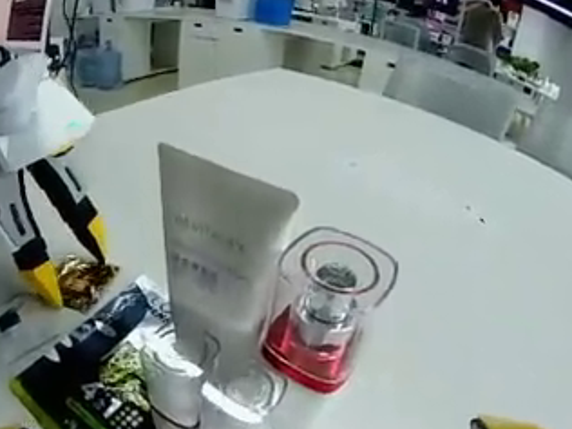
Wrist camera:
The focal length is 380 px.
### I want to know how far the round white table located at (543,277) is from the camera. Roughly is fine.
43 cm

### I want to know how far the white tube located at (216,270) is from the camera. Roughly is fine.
14 cm

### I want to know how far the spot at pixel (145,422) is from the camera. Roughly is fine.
21 cm

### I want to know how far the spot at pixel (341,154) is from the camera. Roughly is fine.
64 cm

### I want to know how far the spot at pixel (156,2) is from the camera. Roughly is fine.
350 cm

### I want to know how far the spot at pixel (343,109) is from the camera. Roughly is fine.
88 cm

